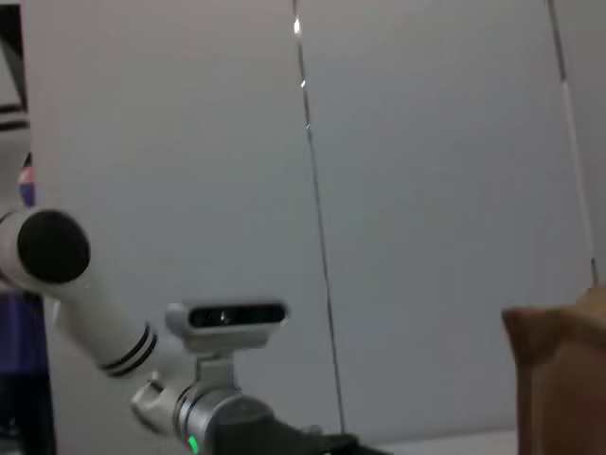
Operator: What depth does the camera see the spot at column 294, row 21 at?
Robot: 85.7 centimetres
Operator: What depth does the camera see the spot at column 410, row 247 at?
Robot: 85.5 centimetres
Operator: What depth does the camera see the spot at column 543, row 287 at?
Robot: 86.7 centimetres
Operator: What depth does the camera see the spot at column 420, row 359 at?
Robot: 85.0 centimetres
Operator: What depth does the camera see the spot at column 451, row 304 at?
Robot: 85.7 centimetres
